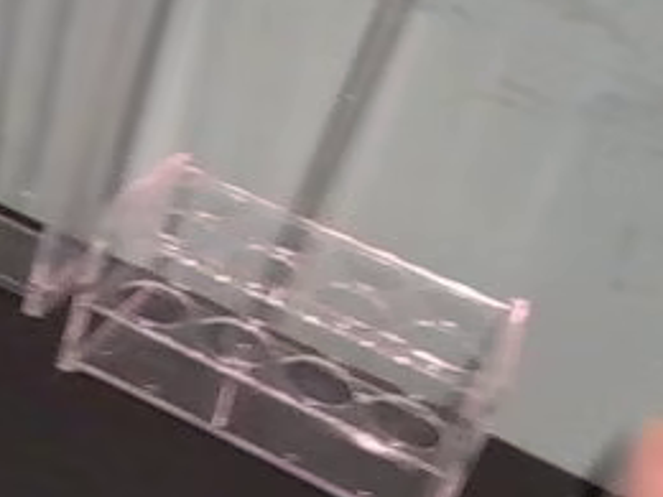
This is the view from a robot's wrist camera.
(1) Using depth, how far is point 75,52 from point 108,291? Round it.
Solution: 11 centimetres
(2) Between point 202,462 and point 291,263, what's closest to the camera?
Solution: point 202,462
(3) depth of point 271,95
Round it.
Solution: 42 centimetres
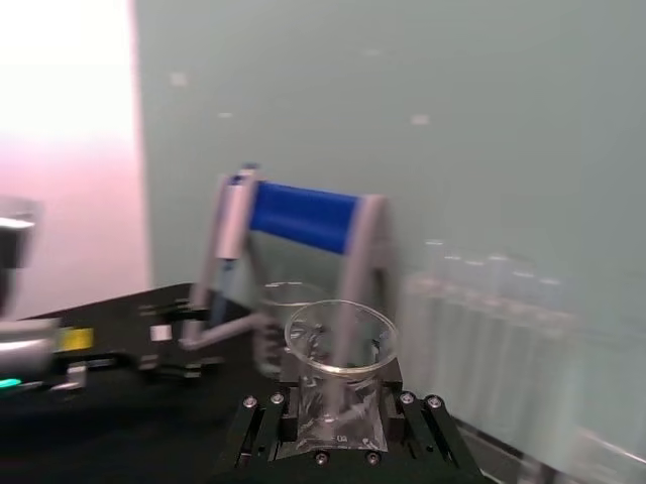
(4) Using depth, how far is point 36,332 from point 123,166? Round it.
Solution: 72 centimetres
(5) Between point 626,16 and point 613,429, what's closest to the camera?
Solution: point 626,16
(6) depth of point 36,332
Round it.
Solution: 35 centimetres
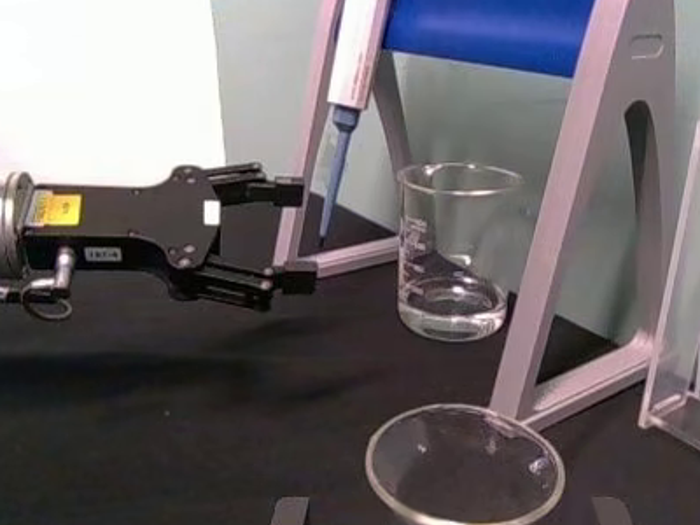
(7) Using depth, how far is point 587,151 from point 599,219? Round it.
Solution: 16 centimetres
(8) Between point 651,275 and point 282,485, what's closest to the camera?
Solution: point 282,485
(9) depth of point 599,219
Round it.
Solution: 50 centimetres
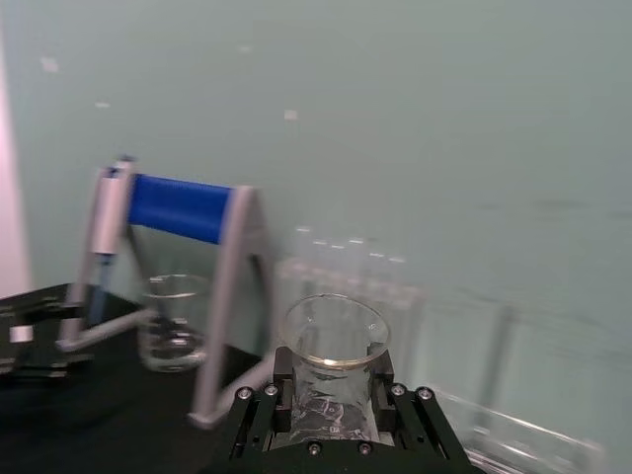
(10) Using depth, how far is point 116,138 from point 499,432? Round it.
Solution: 73 centimetres
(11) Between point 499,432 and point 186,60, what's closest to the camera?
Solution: point 499,432
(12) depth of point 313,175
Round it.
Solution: 49 centimetres
